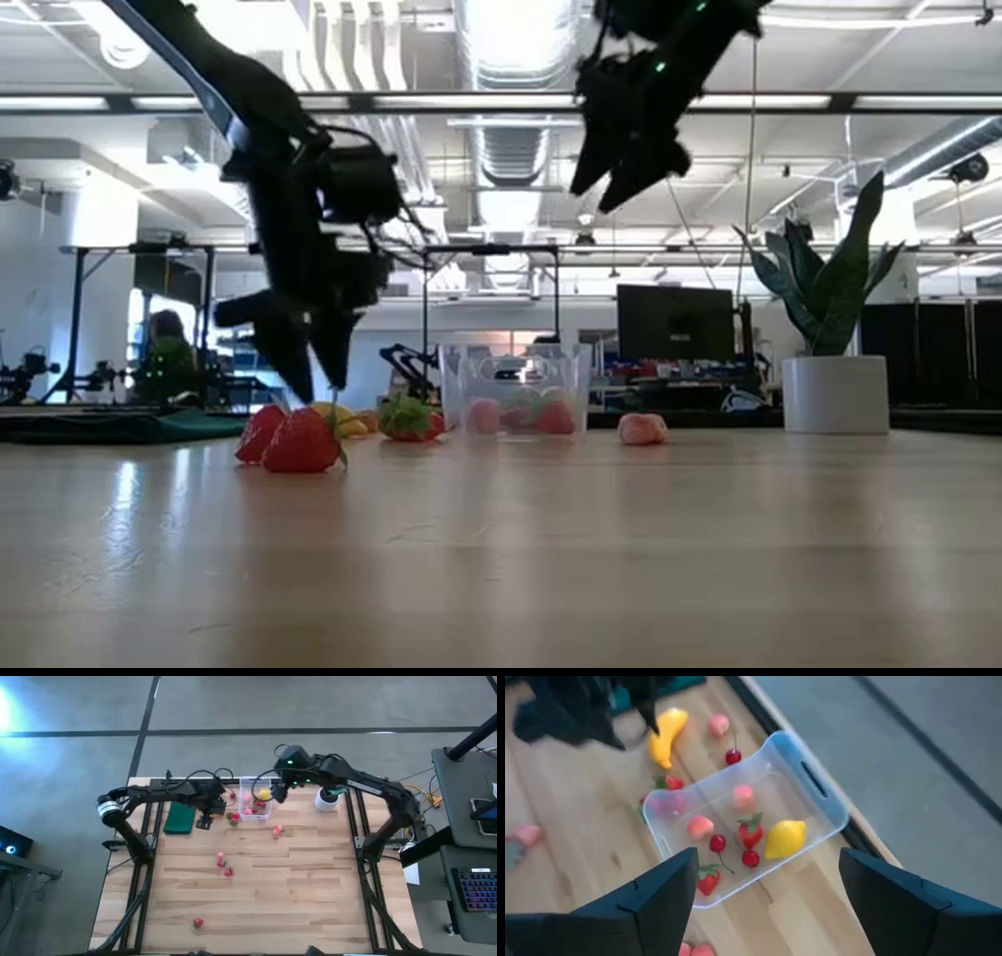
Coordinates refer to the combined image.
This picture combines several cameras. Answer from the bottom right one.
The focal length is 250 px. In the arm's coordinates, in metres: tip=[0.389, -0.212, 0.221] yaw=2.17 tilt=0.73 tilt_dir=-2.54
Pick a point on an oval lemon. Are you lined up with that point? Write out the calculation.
Oval lemon: pixel (785, 838)
Where the gripper would land if lowered straight down: (762, 896)
Error right in the image ≈ 0.026 m
Error up in the image ≈ 0.062 m
Image right, in the arm's axes = (cos(yaw), sin(yaw)) = (cos(2.17), sin(2.17)) = (-0.564, 0.826)
Image up, in the arm's axes = (-sin(yaw), cos(yaw)) = (-0.826, -0.564)
Move = error right × image right + error up × image up = 0.026 × (-0.564, 0.826) + 0.062 × (-0.826, -0.564) = (-0.066, -0.013) m
Goal = tip + move = (0.389, -0.212) + (-0.066, -0.013) = (0.323, -0.225) m
Distance to move = √((-0.066)² + (-0.013)²) = 0.067 m
Lined up (within 0.02 m)? 0.067 ≥ 0.02, so no
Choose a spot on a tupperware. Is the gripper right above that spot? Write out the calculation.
Tupperware: pixel (811, 785)
Where the gripper would land if lowered straight down: (762, 896)
Error right in the image ≈ 0.063 m
Error up in the image ≈ 0.134 m
Image right, in the arm's axes = (cos(yaw), sin(yaw)) = (cos(2.17), sin(2.17)) = (-0.564, 0.826)
Image up, in the arm's axes = (-sin(yaw), cos(yaw)) = (-0.826, -0.564)
Move = error right × image right + error up × image up = 0.063 × (-0.564, 0.826) + 0.134 × (-0.826, -0.564) = (-0.146, -0.024) m
Goal = tip + move = (0.389, -0.212) + (-0.146, -0.024) = (0.243, -0.236) m
Distance to move = √((-0.146)² + (-0.024)²) = 0.148 m
Lined up (within 0.02 m)? 0.148 ≥ 0.02, so no
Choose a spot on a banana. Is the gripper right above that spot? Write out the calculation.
Banana: pixel (666, 733)
Where the gripper would land if lowered straight down: (762, 896)
Error right in the image ≈ -0.137 m
Error up in the image ≈ 0.218 m
Image right, in the arm's axes = (cos(yaw), sin(yaw)) = (cos(2.17), sin(2.17)) = (-0.564, 0.826)
Image up, in the arm's axes = (-sin(yaw), cos(yaw)) = (-0.826, -0.564)
Move = error right × image right + error up × image up = -0.137 × (-0.564, 0.826) + 0.218 × (-0.826, -0.564) = (-0.103, -0.236) m
Goal = tip + move = (0.389, -0.212) + (-0.103, -0.236) = (0.286, -0.448) m
Distance to move = √((-0.103)² + (-0.236)²) = 0.257 m
Lined up (within 0.02 m)? 0.257 ≥ 0.02, so no
